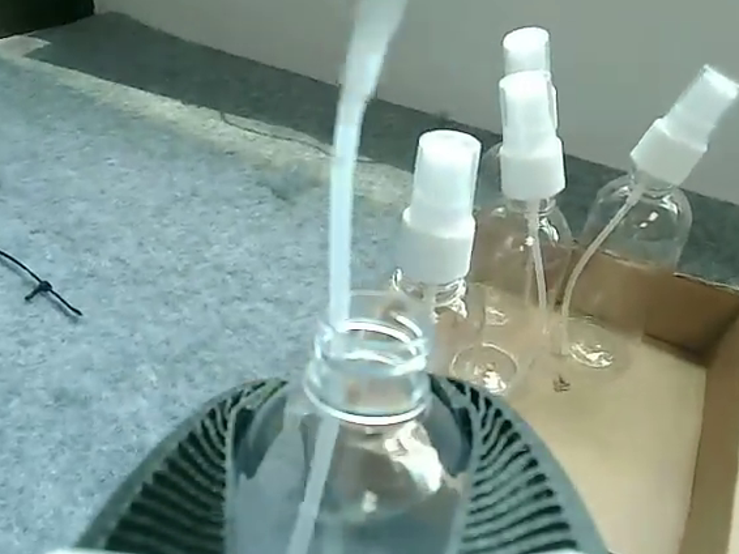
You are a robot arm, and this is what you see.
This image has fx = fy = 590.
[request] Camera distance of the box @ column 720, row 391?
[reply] About 25.7 centimetres
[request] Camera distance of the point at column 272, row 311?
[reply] About 31.7 centimetres
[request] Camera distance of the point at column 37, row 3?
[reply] About 62.5 centimetres
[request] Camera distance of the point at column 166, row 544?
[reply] About 7.9 centimetres
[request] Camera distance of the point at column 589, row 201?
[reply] About 41.0 centimetres
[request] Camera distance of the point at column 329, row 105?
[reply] About 51.8 centimetres
